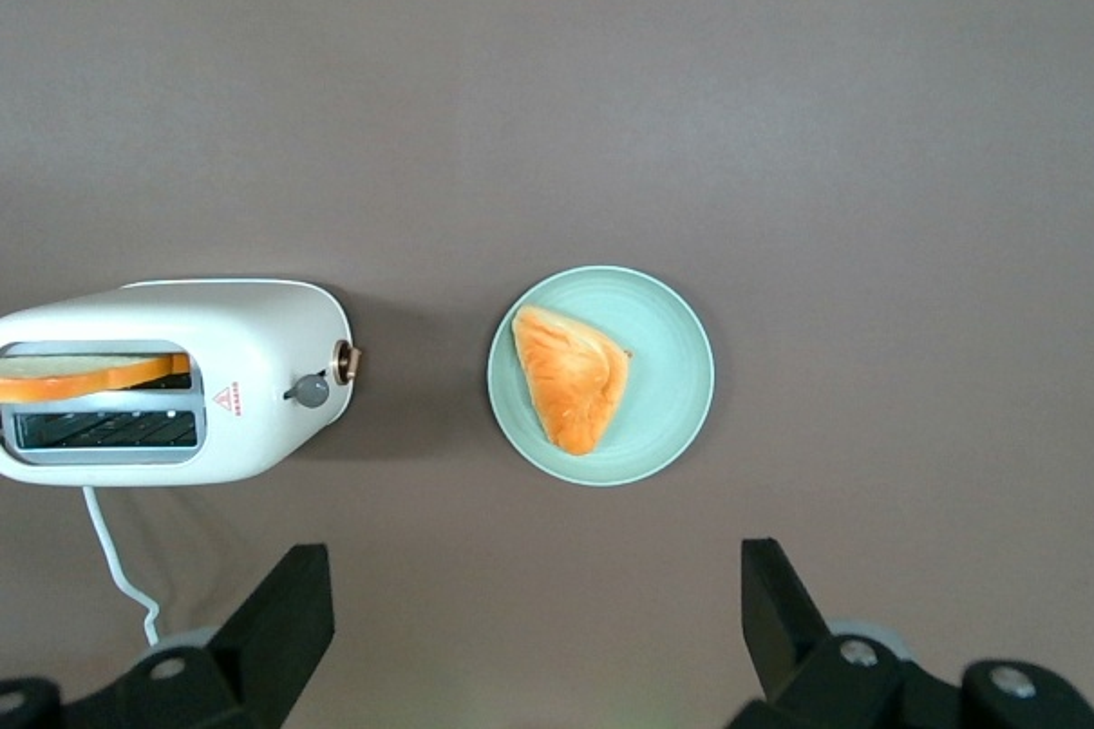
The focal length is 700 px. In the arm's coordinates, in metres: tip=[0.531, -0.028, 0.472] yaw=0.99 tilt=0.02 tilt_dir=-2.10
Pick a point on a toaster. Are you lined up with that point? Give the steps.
Toaster: at (255, 386)
Going straight down, the gripper lands at: (590, 288)
Offset right in the image ≈ -0.226 m
Offset up in the image ≈ -0.043 m
Image right, in the arm's axes = (cos(yaw), sin(yaw)) = (cos(0.99), sin(0.99)) = (0.549, 0.836)
Image up, in the arm's axes = (-sin(yaw), cos(yaw)) = (-0.836, 0.549)
Move = offset right × image right + offset up × image up = -0.226 × (0.549, 0.836) + (-0.043) × (-0.836, 0.549) = (-0.088, -0.213) m
Goal = tip + move = (0.531, -0.028) + (-0.088, -0.213) = (0.443, -0.241) m
Length of the move = √((-0.088)² + (-0.213)²) = 0.230 m
Lined up (within 0.02 m)? 0.230 ≥ 0.02, so no
